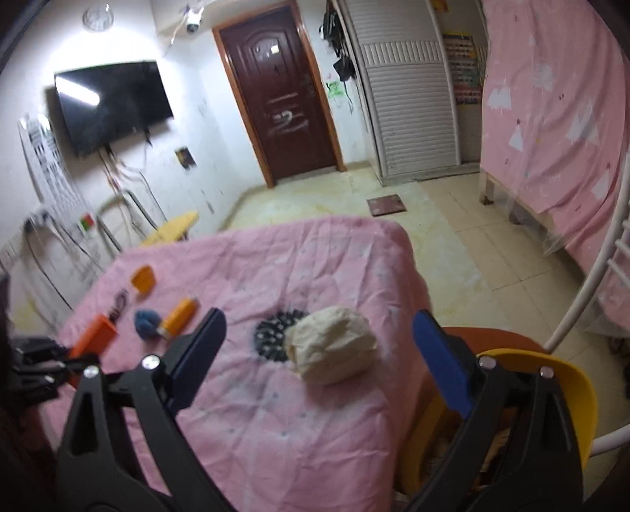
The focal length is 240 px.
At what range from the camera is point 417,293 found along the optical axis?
23.6 centimetres

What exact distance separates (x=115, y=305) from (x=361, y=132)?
250.0 cm

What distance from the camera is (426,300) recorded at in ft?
0.886

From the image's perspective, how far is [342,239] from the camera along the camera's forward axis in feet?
0.800

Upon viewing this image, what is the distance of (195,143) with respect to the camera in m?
1.797

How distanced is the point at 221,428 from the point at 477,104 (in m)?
2.424

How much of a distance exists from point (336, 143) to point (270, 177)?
81.1 centimetres

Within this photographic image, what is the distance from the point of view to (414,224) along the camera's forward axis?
4.832ft

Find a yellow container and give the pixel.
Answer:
[567, 386]

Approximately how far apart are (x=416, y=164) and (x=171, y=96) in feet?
7.112

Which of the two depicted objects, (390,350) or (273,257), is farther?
(273,257)

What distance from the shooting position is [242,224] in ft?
7.047

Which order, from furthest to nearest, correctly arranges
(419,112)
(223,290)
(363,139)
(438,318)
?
(363,139), (419,112), (438,318), (223,290)

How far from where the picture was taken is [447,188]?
68.03 inches

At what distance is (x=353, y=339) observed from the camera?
0.422ft

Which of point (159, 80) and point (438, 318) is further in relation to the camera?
point (159, 80)

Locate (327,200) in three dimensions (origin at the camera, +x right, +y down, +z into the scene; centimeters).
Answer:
(7.4, -41.0, 205.4)

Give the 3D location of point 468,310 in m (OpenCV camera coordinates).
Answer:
(0.654, 0.270, 0.895)

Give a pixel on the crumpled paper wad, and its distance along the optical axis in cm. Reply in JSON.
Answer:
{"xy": [331, 351], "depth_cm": 12.5}
